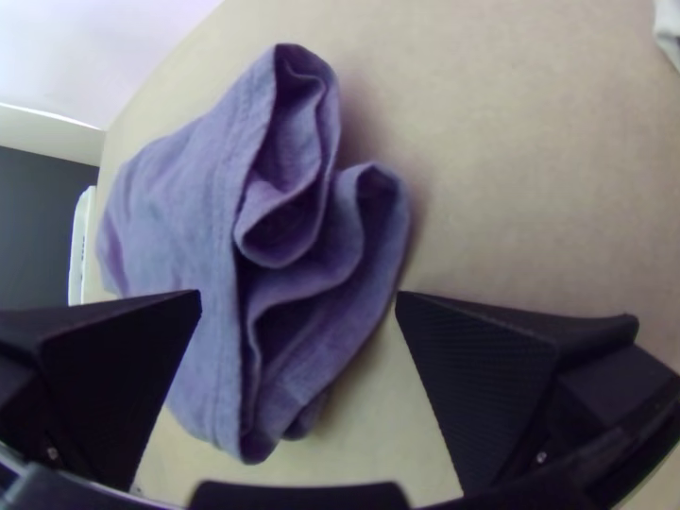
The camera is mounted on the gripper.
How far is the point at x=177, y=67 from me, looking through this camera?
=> 303 millimeters.
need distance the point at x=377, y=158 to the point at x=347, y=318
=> 70 millimeters.
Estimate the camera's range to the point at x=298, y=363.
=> 125 millimeters.
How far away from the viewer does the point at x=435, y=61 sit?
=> 120 millimeters.
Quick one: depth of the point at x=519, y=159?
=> 100 millimeters.
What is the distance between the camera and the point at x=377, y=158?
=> 138 millimeters.
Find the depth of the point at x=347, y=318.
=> 130 millimeters.
